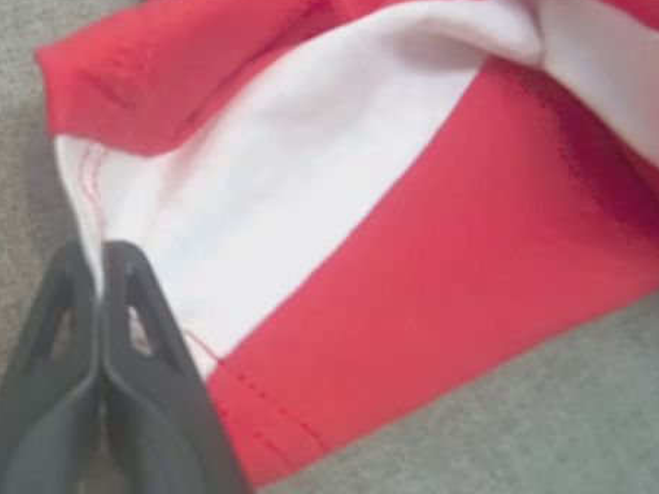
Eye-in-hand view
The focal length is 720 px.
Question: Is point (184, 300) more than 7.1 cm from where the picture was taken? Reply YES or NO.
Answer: YES.

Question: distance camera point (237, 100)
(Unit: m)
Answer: Approximately 0.130 m.

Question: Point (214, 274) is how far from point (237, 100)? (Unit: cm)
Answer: Approximately 3.2 cm.

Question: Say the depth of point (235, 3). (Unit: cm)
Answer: Approximately 13.0 cm.

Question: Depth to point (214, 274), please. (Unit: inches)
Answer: Approximately 4.8 in.

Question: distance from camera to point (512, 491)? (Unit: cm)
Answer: Approximately 15.1 cm.

